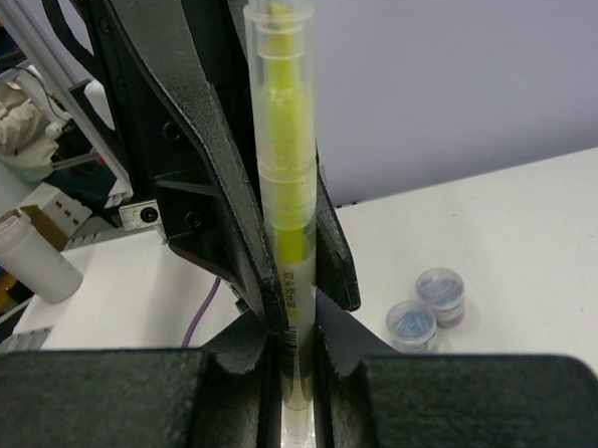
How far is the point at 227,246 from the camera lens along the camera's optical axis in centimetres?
11.4

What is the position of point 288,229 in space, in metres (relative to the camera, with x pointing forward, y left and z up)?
(0.075, 0.002, -0.001)

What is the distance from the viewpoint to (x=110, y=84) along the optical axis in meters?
0.13

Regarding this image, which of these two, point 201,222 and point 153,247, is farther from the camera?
point 153,247

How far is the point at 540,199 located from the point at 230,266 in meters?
0.63

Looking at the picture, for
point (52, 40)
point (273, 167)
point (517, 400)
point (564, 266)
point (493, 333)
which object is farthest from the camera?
point (52, 40)

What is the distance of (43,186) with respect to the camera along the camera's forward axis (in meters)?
2.57

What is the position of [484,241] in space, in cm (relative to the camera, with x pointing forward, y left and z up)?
(58.0, -27.5, -2.6)

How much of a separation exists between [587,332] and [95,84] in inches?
24.34

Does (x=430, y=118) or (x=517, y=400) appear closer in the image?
(x=517, y=400)

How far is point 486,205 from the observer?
62.6 centimetres

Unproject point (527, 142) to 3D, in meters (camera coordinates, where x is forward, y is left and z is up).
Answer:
(0.685, -0.400, 0.144)

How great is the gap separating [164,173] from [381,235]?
553 mm

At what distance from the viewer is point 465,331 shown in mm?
493

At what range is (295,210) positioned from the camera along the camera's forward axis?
0.07 metres

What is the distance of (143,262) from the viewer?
2.555ft

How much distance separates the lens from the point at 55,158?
138.5 centimetres

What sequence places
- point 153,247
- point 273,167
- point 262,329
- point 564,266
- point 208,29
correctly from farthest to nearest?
point 153,247
point 564,266
point 208,29
point 262,329
point 273,167

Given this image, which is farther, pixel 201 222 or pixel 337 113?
pixel 337 113

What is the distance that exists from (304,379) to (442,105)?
0.63 m

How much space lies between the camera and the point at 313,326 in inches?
3.84

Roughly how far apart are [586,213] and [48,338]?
90.7cm

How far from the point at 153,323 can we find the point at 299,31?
67.6 cm
